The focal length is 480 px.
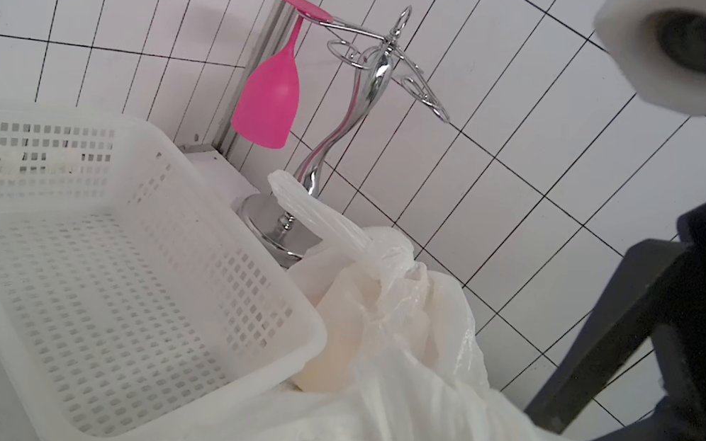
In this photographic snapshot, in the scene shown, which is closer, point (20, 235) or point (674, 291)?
point (674, 291)

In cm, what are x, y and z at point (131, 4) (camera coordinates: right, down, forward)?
(-26.8, -24.4, 55.4)

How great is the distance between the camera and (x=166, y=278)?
0.503 m

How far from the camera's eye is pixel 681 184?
2.082 ft

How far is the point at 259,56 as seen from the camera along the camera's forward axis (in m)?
0.825

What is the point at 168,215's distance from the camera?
514 mm

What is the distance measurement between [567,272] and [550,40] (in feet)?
0.928

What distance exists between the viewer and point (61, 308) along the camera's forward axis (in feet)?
1.315

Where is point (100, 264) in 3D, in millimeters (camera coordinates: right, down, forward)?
(-268, 44, 468)

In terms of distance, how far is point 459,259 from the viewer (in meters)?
0.751

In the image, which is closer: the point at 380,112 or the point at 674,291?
the point at 674,291

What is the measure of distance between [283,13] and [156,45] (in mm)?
243

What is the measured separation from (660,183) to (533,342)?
246 millimetres

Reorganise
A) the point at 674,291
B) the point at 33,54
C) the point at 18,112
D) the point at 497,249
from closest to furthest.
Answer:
1. the point at 674,291
2. the point at 18,112
3. the point at 33,54
4. the point at 497,249

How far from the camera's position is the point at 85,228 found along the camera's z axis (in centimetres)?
49.4

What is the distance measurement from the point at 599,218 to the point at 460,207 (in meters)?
0.169

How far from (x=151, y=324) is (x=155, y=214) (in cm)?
13.0

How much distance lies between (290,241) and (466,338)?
32.7 centimetres

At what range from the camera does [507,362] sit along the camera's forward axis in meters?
0.745

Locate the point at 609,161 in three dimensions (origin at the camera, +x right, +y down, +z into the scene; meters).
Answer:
(0.310, -0.065, 0.661)

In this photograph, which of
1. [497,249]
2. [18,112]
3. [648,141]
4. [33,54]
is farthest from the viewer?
[497,249]

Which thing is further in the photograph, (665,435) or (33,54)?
(33,54)

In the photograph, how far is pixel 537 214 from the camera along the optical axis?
0.701 metres
